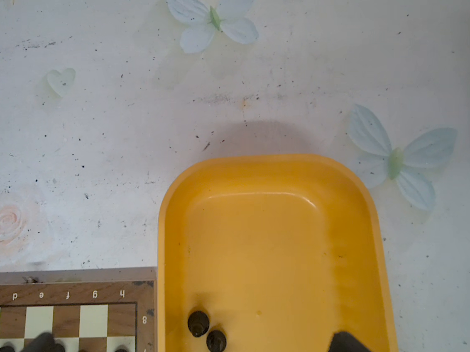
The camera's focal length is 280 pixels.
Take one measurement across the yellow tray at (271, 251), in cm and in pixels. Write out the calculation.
True size ≈ 16.3 cm
Edge pixels: (158, 288), (387, 288)
Apparent size = 387 - 158 = 229 px
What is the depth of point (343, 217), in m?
0.239
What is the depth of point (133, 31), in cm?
32.5
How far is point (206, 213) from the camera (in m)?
0.273
